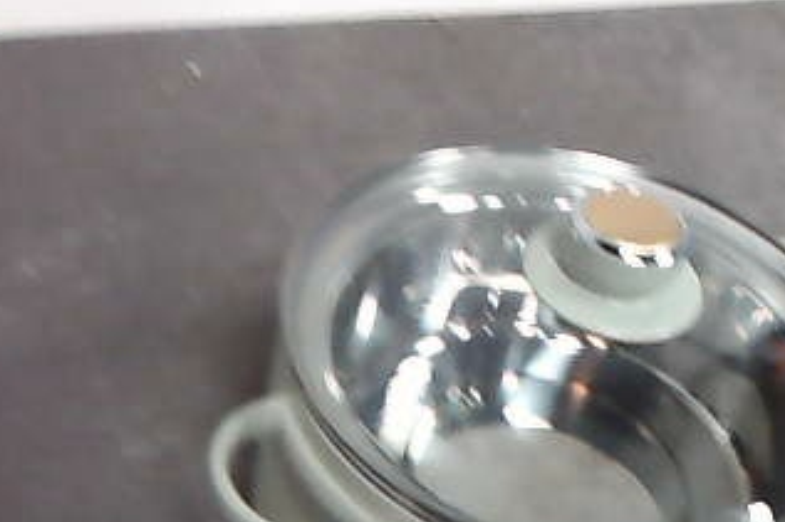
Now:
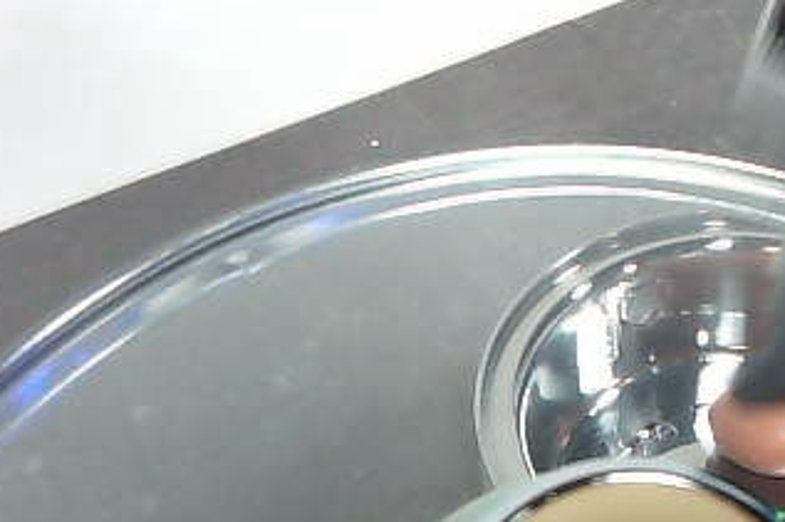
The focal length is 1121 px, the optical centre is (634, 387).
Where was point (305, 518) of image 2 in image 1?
[25, 424]
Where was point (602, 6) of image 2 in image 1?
[467, 11]
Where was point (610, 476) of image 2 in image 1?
moved
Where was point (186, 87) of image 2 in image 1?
out of view
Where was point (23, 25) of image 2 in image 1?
out of view
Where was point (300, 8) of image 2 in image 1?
out of view
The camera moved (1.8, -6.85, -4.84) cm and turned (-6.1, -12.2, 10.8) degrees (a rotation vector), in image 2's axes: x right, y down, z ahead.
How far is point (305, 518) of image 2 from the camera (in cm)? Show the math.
Match in image 1: (25, 424)
Lens distortion: small
Without the rotation = (25, 424) rotated by (6.1, 12.2, -10.8) degrees = (311, 389)
Shift in y = 389 − 518 = -129 px
Pixels from centre = 389 − 387 = 2 px
Depth = (focal length × move down − pixels from centre × move ahead) ÷ shift = (1121 × (-6.85) − 2 × (-4.84)) ÷ (-129) = (-7678.85 − (-9.68)) ÷ (-129) = -7669.17 ÷ (-129) = 59.5 cm
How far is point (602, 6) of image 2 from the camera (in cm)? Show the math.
Match in image 1: (467, 11)
Lens distortion: small
Without the rotation = (467, 11) rotated by (6.1, 12.2, -10.8) degrees = (623, -103)
Shift in y = -103 − 6 = -109 px
Pixels from centre = -103 − 387 = -490 px
Depth = (focal length × move down − pixels from centre × move ahead) ÷ shift = (1121 × (-6.85) − (-490) × (-4.84)) ÷ (-109) = (-7678.85 − 2371.6) ÷ (-109) = -10050.45 ÷ (-109) = 92.2 cm
